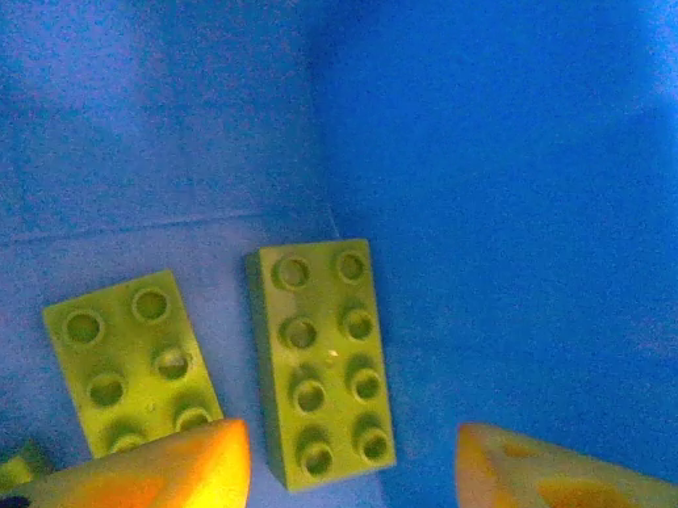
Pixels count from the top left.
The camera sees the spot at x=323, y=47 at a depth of 14.6 cm.
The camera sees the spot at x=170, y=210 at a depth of 13.9 cm.
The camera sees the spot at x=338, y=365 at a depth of 13.5 cm.
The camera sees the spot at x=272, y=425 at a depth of 13.4 cm.
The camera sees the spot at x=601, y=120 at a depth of 7.3 cm.
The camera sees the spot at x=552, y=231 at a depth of 8.5 cm.
